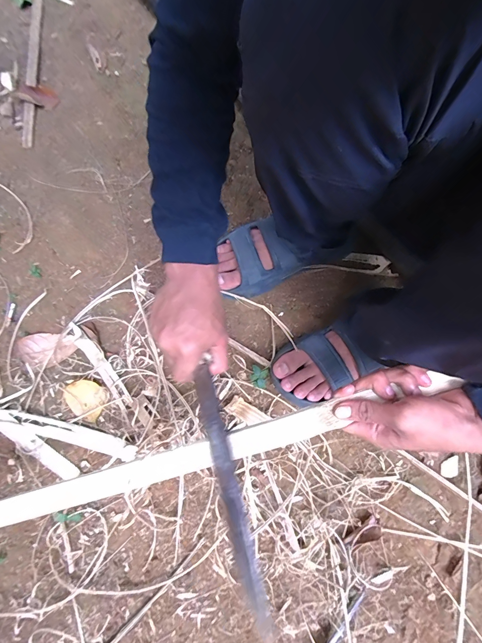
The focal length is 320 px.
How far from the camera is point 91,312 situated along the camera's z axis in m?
0.555

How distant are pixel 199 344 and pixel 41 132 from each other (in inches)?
24.69

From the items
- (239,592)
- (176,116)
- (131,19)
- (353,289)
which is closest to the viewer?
(176,116)

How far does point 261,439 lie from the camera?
1.111 ft

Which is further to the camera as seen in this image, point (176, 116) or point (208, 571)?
point (208, 571)

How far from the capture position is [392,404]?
0.985ft

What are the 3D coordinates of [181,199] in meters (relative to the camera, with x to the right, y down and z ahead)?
(-0.058, -0.119, 0.314)

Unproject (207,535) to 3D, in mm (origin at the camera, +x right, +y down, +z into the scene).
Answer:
(-48, 312, 470)

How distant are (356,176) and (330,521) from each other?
1.534ft

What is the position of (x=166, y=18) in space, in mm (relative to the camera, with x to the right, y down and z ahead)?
(-63, -257, 274)

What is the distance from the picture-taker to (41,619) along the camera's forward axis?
0.437 meters

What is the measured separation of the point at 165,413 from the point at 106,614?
0.277 meters

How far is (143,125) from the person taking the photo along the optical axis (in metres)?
0.639

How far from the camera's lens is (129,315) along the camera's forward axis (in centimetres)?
55.9

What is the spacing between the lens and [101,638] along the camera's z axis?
0.440 m

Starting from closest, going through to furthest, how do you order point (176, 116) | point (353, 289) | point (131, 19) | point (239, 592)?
point (176, 116), point (239, 592), point (353, 289), point (131, 19)

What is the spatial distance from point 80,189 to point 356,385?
1.957 feet

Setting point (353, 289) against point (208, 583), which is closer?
point (208, 583)

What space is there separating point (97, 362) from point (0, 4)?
90.5 centimetres

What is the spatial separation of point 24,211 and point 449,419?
725 millimetres

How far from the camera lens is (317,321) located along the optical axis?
0.547 metres

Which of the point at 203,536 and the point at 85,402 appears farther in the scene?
the point at 85,402

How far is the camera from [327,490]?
0.482 metres
